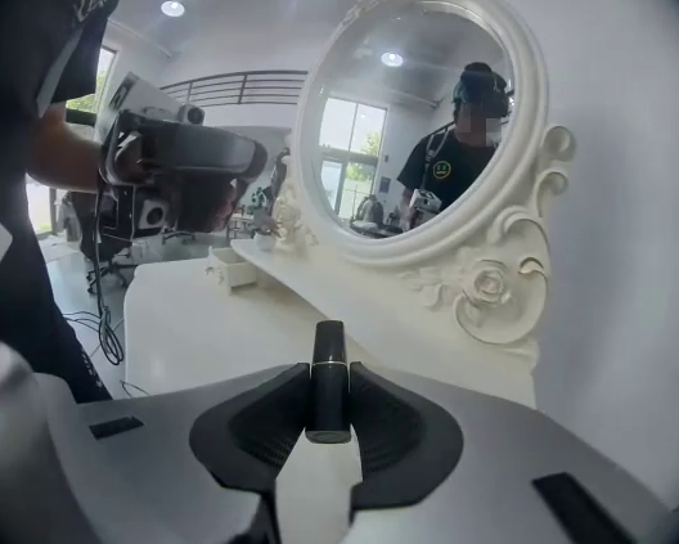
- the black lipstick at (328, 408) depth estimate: 9.2 cm.
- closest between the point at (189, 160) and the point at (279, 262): The point at (189, 160).
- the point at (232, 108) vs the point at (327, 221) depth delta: 230.5 cm.
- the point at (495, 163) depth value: 19.6 cm.
